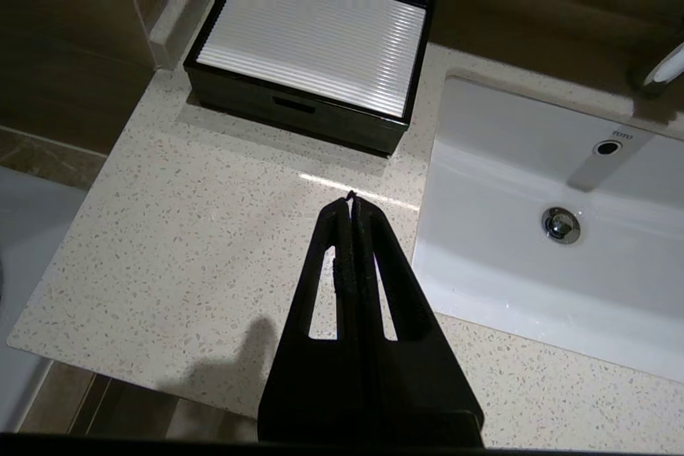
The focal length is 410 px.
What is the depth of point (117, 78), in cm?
48.5
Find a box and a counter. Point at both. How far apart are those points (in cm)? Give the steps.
Box: at (310, 61), depth ~ 38.6 cm
Counter: at (215, 241), depth ~ 38.2 cm
Gap across the image ~ 19.1 cm
Depth gap = 38.6 - 38.2 = 0.4 cm
Distance = sqrt(gap across the image**2 + depth gap**2) = sqrt(19.1**2 + 0.4**2) = 19.1 cm
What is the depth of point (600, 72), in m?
0.506
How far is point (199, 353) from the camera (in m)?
0.345
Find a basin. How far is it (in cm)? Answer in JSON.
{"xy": [576, 208], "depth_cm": 60.1}
